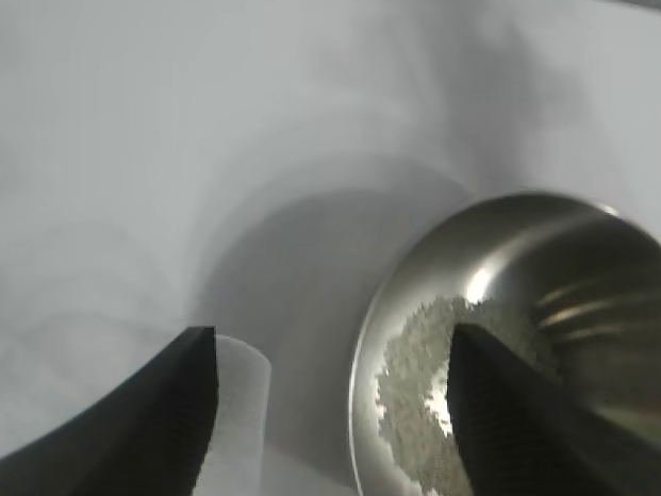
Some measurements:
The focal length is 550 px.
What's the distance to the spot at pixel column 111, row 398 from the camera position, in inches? Approx. 3.6 inches.
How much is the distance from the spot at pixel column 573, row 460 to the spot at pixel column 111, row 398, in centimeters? Approx. 6.9 centimeters.
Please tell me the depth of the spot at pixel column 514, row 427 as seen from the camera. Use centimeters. Approx. 8.8 centimeters.
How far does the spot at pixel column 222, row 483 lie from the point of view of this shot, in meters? Approx. 0.291 meters.
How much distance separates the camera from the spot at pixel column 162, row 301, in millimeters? Approx. 298 millimeters.
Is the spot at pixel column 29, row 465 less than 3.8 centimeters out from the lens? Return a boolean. False
